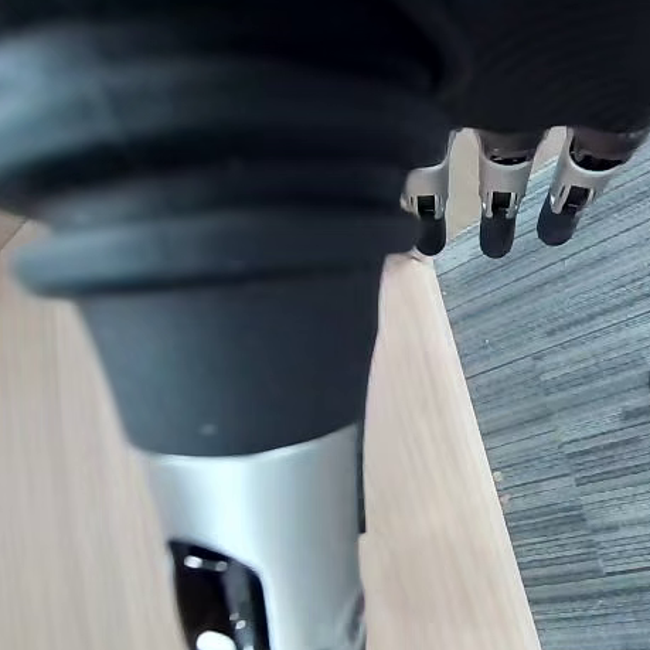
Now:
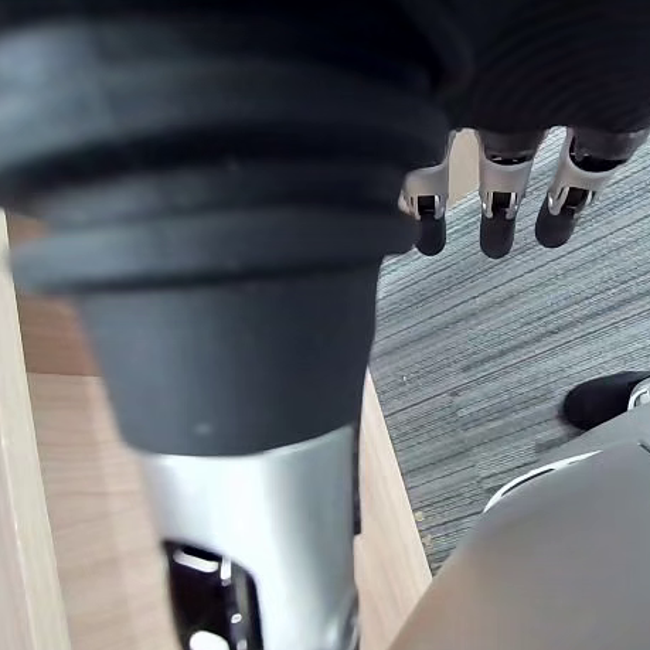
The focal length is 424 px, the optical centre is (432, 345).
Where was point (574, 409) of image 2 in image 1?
out of view
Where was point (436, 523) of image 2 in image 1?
[515, 484]
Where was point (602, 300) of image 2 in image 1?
out of view
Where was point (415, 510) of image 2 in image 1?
[494, 470]
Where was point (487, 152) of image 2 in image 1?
on the gripper
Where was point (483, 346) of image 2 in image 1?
[570, 309]
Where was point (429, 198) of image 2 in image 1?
on the gripper
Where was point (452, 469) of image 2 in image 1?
[533, 432]
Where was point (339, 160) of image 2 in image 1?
on the gripper
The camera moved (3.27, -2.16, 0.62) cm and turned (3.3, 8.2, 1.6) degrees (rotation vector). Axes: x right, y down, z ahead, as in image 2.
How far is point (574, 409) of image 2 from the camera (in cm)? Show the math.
In image 1: out of view, so can't triangulate
Depth ≈ 55.7 cm
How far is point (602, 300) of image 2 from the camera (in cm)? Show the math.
In image 1: out of view, so can't triangulate
Depth ≈ 57.0 cm
